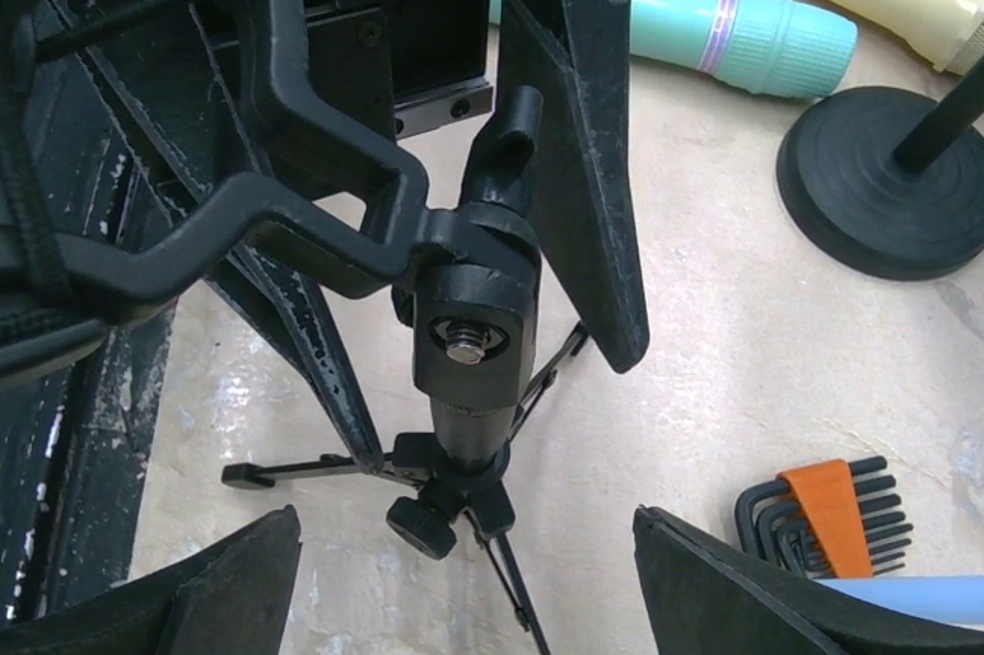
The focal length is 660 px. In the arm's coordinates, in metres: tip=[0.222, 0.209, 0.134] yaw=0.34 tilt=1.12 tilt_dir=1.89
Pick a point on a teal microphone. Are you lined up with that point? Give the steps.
Teal microphone: at (774, 46)
Where the gripper would land if lowered straight down: (458, 572)
Error right in the image: about 0.157 m
Error up in the image: about 0.245 m
Image right, in the arm's axes = (cos(yaw), sin(yaw)) = (cos(0.34), sin(0.34)) = (0.943, 0.333)
Image up, in the arm's axes = (-sin(yaw), cos(yaw)) = (-0.333, 0.943)
Move = error right * image right + error up * image up = 0.157 * (0.943, 0.333) + 0.245 * (-0.333, 0.943) = (0.066, 0.283) m
Target = tip + move = (0.222, 0.209) + (0.066, 0.283) = (0.288, 0.492) m
Distance to move = sqrt(0.066^2 + 0.283^2) = 0.291 m
Lined up (within 0.02 m)? 0.291 >= 0.02, so no
